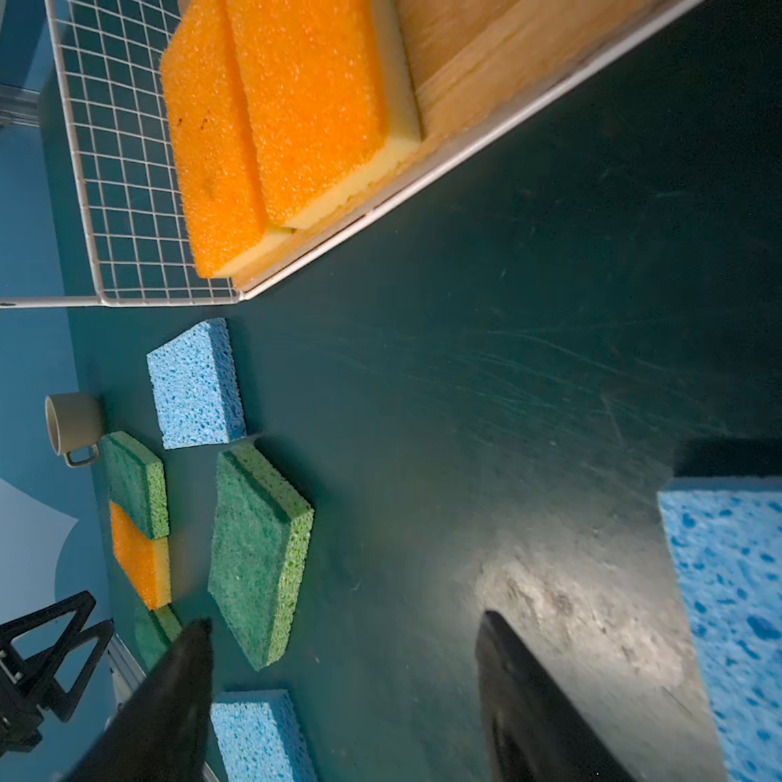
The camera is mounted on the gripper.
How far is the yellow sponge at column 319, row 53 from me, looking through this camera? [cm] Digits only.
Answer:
15.7
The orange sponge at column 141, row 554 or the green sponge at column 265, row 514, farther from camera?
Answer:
orange sponge
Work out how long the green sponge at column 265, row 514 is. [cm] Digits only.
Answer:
12.3
